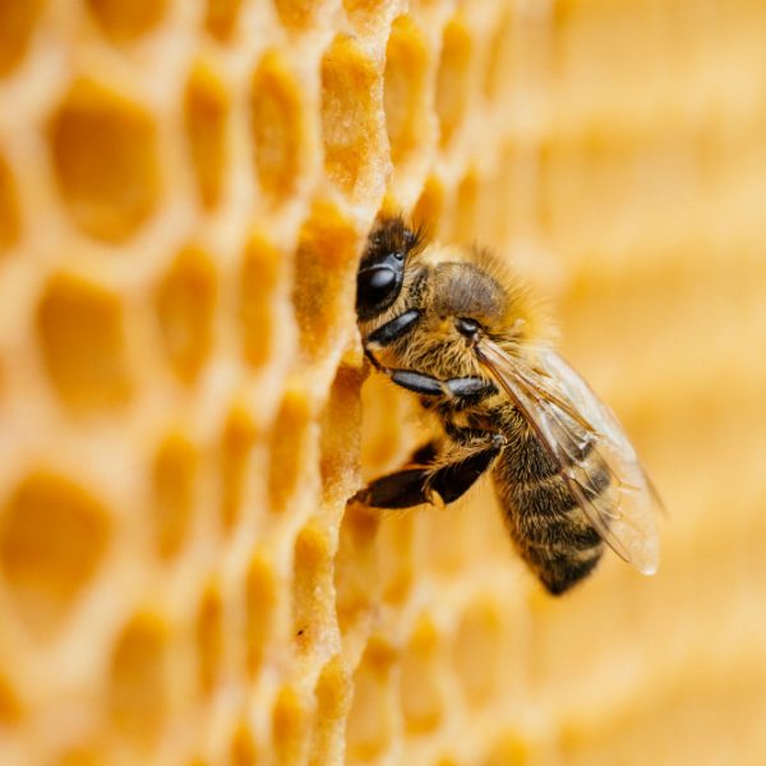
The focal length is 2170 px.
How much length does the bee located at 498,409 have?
14 mm
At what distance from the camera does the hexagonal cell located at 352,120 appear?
65 mm
